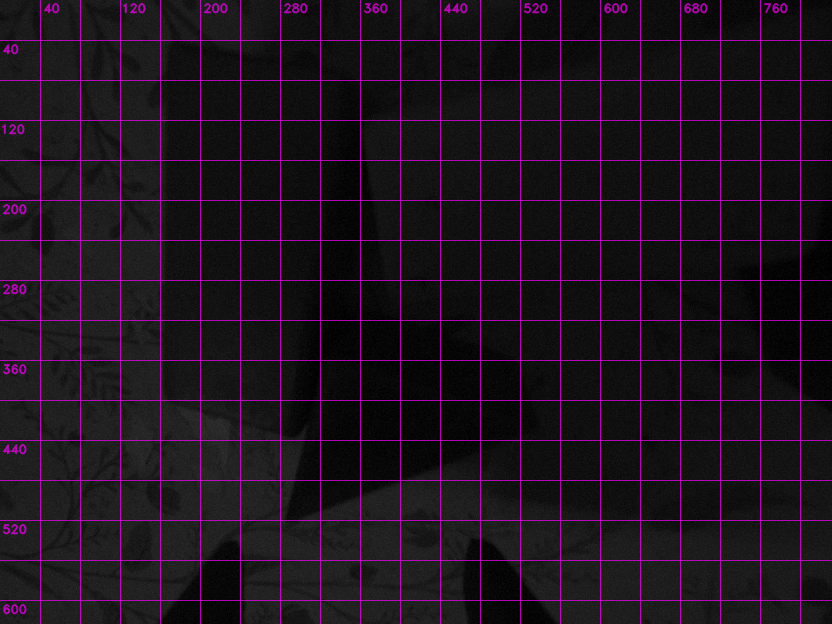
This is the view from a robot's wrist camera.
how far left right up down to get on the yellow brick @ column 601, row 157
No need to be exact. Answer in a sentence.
3cm right and 8cm up should do it.
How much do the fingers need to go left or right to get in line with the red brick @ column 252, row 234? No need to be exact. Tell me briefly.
Roughly 2cm left for the red brick @ column 252, row 234.
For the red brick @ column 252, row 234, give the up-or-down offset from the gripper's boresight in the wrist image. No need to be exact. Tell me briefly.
Approximately 7cm up.
